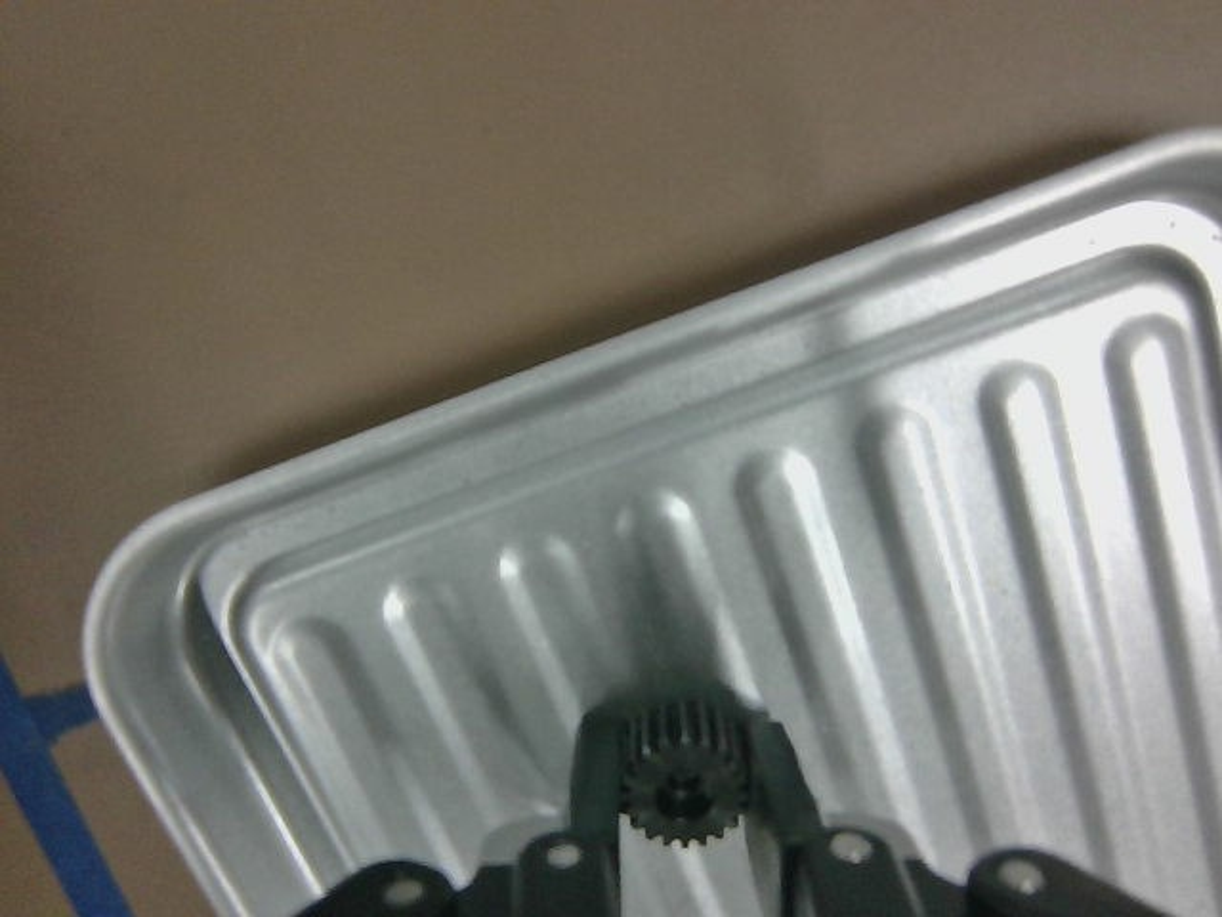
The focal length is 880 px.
[request] What's the minimum gripper opening that fits around the gear @ (684,746) (m)? Return JSON.
[reply] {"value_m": 0.019}
[request] What depth does the camera see the gear @ (684,746) at (m)? Return JSON.
[reply] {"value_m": 0.137}
